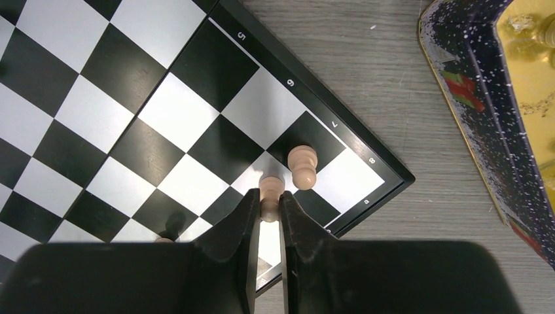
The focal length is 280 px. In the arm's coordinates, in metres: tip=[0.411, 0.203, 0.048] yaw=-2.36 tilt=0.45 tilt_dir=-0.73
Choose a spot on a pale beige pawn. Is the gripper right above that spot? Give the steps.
Pale beige pawn: at (301, 158)
Spot straight below the gripper: (269, 182)
Gap right in the image ≈ 0.017 m
Gap up in the image ≈ 0.018 m
Image right, in the arm's axes = (cos(yaw), sin(yaw)) = (cos(-2.36), sin(-2.36)) = (-0.710, -0.704)
Image up, in the arm's axes = (-sin(yaw), cos(yaw)) = (0.704, -0.710)
Move = gap right * image right + gap up * image up = 0.017 * (-0.710, -0.704) + 0.018 * (0.704, -0.710) = (0.001, -0.025) m
Target = tip + move = (0.411, 0.203) + (0.001, -0.025) = (0.412, 0.178) m
Distance to move = sqrt(0.001^2 + (-0.025)^2) = 0.025 m
Lined up (within 0.02 m)? 0.025 >= 0.02, so no
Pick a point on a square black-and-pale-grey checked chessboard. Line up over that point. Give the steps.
Square black-and-pale-grey checked chessboard: at (162, 103)
Spot straight below the gripper: (269, 182)
Gap right in the image ≈ -0.055 m
Gap up in the image ≈ 0.045 m
Image right, in the arm's axes = (cos(yaw), sin(yaw)) = (cos(-2.36), sin(-2.36)) = (-0.710, -0.704)
Image up, in the arm's axes = (-sin(yaw), cos(yaw)) = (0.704, -0.710)
Move = gap right * image right + gap up * image up = -0.055 * (-0.710, -0.704) + 0.045 * (0.704, -0.710) = (0.071, 0.007) m
Target = tip + move = (0.411, 0.203) + (0.071, 0.007) = (0.482, 0.210) m
Distance to move = sqrt(0.071^2 + 0.007^2) = 0.071 m
Lined up before moving (within 0.02 m)? 0.071 >= 0.02, so no
